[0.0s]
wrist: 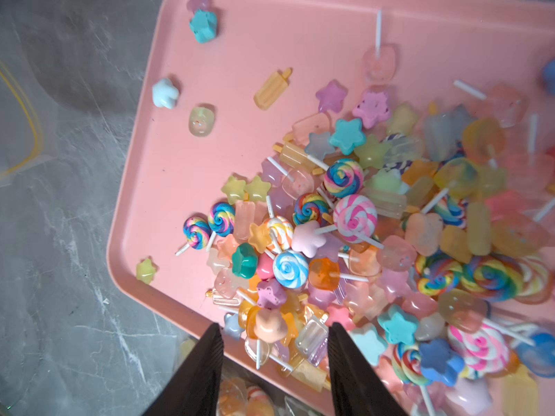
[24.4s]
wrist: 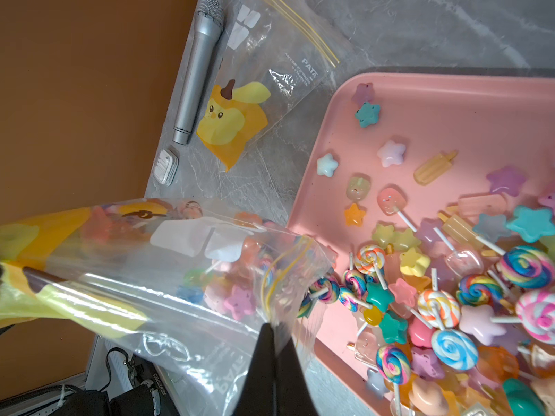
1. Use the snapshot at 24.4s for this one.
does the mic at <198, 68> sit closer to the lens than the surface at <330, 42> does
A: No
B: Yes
A
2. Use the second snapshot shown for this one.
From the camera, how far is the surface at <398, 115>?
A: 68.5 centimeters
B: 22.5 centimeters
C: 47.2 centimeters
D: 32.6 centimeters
B
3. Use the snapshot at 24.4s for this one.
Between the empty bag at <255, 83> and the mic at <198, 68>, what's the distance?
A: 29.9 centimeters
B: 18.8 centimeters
B
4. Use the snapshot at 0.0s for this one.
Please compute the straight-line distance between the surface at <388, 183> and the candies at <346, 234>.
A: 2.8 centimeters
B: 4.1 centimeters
B
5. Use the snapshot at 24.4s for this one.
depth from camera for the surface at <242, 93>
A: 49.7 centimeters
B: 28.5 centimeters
B
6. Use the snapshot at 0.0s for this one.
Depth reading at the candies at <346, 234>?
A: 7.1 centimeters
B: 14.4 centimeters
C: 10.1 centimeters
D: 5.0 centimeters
B
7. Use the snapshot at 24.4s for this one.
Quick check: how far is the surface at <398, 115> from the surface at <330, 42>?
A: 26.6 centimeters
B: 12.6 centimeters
B
